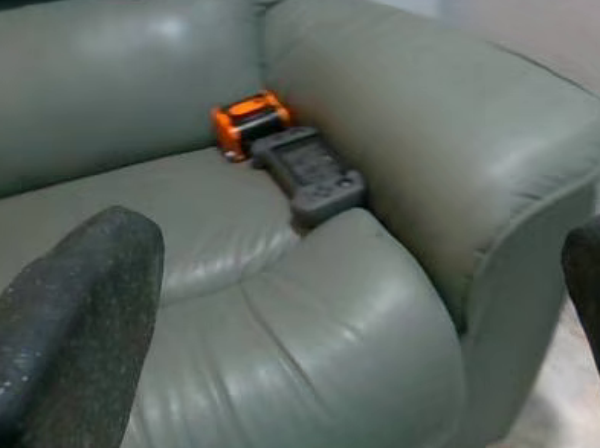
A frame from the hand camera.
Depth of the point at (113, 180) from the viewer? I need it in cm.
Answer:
92.3 centimetres
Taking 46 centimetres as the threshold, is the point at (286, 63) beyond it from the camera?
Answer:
Yep
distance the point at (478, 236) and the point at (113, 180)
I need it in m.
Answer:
0.560 metres
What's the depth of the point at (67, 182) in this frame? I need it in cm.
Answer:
94.0 centimetres
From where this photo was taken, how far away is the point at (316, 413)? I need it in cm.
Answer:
58.5 centimetres
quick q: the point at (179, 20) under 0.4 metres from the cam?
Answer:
Nope
